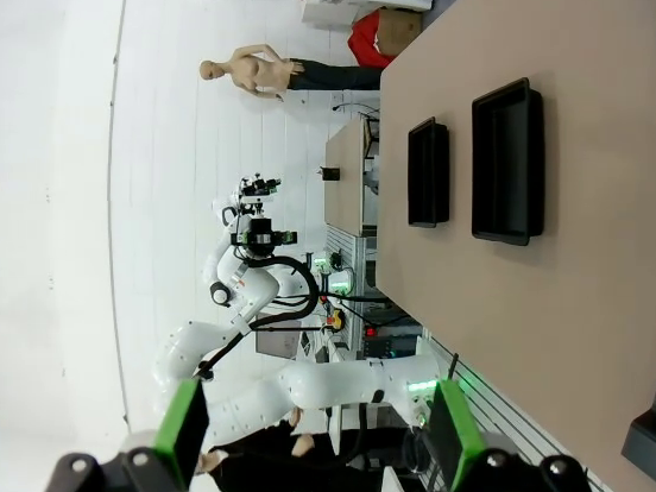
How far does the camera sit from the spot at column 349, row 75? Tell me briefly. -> Maybe 3.20 meters.
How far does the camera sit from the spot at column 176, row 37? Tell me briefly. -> Maybe 3.29 meters.
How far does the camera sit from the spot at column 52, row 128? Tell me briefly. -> Maybe 3.06 meters.
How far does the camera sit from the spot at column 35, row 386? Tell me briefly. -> Maybe 3.21 meters.
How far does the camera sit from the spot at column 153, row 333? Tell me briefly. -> Maybe 3.46 meters.
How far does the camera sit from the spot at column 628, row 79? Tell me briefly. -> Maybe 0.30 meters.
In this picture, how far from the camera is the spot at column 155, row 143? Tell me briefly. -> It's about 3.35 meters away.
